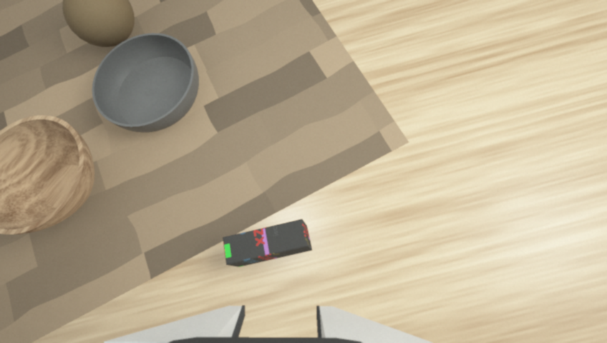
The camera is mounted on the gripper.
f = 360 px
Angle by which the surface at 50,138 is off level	60°
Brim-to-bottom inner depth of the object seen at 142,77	2.7cm
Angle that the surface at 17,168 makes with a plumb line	31°
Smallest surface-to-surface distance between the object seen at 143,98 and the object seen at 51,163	2.7cm
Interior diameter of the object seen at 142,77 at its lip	10.1cm
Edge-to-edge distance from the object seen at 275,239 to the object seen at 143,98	13.1cm
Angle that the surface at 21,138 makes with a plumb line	20°
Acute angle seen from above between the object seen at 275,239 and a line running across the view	12°
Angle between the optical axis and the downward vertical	19°
